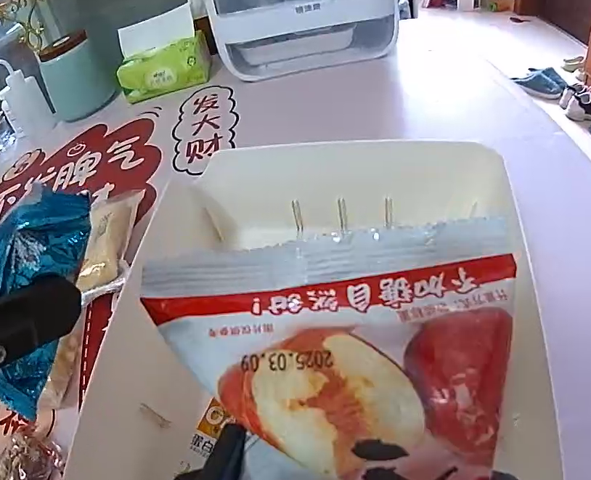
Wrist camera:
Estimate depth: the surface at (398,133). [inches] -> 18.3
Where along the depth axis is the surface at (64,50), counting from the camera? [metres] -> 0.588
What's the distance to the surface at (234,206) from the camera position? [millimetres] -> 372
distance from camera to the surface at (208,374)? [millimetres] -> 90
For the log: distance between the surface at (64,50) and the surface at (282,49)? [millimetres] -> 346
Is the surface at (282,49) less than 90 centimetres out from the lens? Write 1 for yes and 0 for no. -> 1
